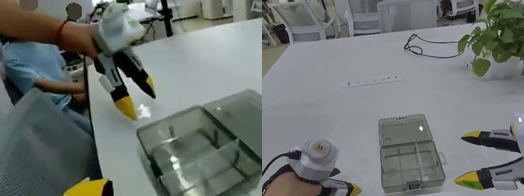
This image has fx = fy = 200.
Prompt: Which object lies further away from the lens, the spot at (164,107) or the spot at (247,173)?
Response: Between the spot at (164,107) and the spot at (247,173), the object deeper in the scene is the spot at (164,107).

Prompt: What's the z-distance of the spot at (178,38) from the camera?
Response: The z-distance from the camera to the spot at (178,38) is 84.4 centimeters.

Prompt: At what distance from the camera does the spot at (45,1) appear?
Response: The spot at (45,1) appears at a camera distance of 429.8 centimeters.

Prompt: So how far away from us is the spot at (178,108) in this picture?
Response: From the lens, the spot at (178,108) is about 39.8 centimeters away.

